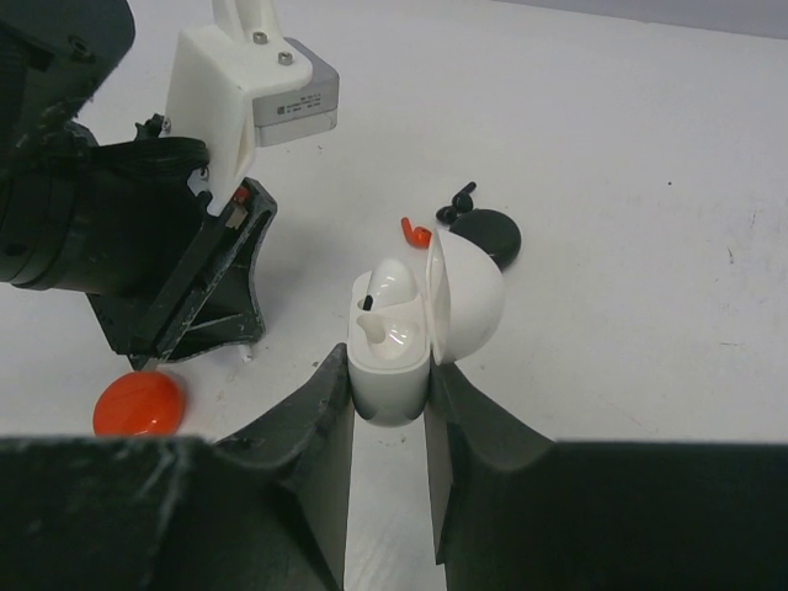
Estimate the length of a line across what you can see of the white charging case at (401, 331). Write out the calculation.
Physical span ≈ 4.6 cm
Opposite edges: (352, 386), (478, 249)
Span in the image = √((478 − 352)² + (386 − 249)²) = 186 px
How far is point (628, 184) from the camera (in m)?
0.355
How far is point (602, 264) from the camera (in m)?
0.316
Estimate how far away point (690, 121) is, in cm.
38.8
